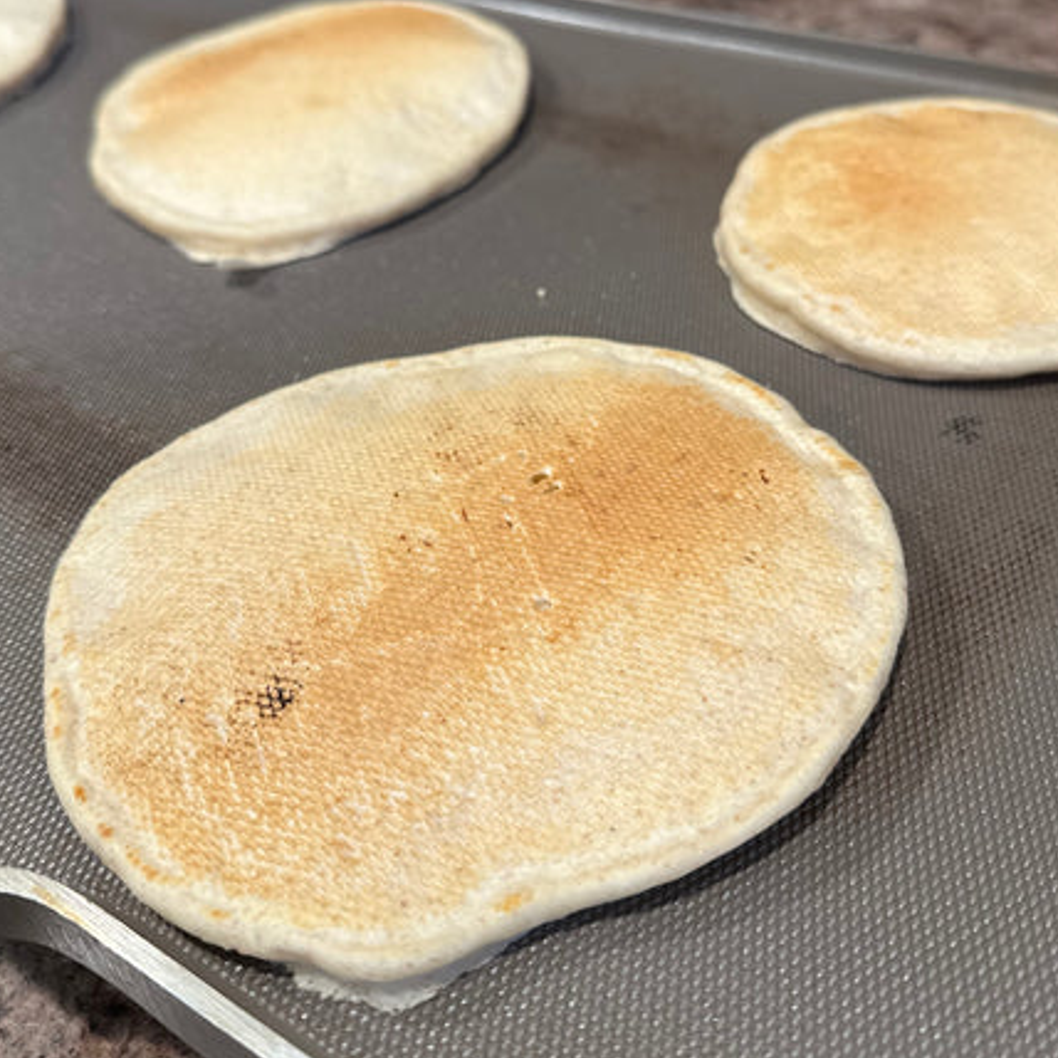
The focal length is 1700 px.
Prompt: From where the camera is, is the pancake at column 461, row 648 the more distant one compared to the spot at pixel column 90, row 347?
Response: No.

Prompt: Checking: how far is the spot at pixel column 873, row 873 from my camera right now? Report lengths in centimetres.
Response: ~21.5 centimetres.

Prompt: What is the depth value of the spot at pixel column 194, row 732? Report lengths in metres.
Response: ~0.228 metres.

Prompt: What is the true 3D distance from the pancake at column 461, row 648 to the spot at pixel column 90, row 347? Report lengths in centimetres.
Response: ~10.9 centimetres.

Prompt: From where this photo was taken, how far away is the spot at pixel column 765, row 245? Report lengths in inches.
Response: ~11.8 inches.

